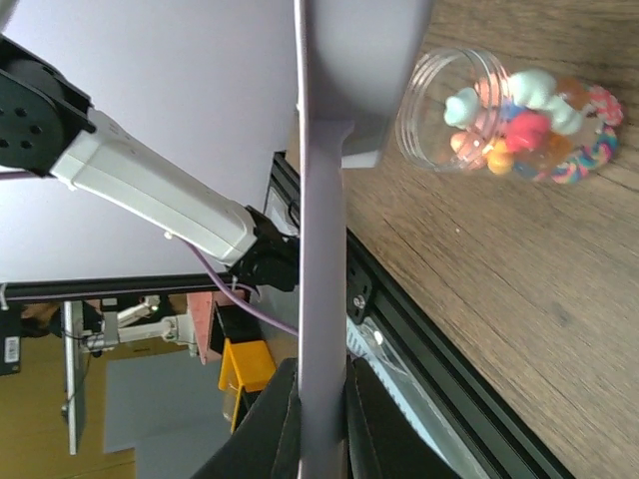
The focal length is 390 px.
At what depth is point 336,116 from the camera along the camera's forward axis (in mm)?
95

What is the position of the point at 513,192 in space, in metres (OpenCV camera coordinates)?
(0.148, -0.036, 0.293)

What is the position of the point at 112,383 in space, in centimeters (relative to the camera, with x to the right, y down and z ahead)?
(-178.8, 125.7, 336.2)

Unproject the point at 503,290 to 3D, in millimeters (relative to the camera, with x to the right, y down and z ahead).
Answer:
(145, 40, 302)

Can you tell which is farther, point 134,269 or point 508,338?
point 134,269

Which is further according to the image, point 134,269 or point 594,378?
point 134,269

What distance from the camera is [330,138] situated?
91mm

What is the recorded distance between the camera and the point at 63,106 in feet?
0.95

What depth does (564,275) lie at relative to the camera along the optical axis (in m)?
0.26

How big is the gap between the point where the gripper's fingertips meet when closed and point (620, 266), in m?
0.23

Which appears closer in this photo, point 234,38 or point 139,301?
point 234,38

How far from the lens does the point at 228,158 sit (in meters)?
0.72

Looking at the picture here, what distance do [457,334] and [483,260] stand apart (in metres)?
0.07

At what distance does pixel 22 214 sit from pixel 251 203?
38.7 centimetres

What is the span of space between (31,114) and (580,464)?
0.45 metres

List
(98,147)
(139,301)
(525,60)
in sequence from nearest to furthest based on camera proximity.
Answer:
(525,60) < (98,147) < (139,301)

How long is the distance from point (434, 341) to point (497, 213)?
0.14m

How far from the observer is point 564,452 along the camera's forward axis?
261mm

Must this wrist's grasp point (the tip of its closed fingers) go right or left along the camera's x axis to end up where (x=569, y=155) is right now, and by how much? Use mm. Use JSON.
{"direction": "right", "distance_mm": 144}

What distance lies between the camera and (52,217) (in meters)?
0.65

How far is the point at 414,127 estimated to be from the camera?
217mm

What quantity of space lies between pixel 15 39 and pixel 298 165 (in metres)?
0.42

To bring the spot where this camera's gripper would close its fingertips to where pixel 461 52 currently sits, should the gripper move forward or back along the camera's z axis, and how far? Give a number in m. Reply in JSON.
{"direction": "forward", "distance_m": 0.102}

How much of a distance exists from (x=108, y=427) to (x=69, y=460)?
0.33 metres

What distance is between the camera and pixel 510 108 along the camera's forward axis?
0.671 ft

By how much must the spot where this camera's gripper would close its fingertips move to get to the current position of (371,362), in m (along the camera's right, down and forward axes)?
(0.063, 0.112, 0.366)

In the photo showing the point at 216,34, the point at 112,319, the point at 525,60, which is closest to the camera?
the point at 525,60
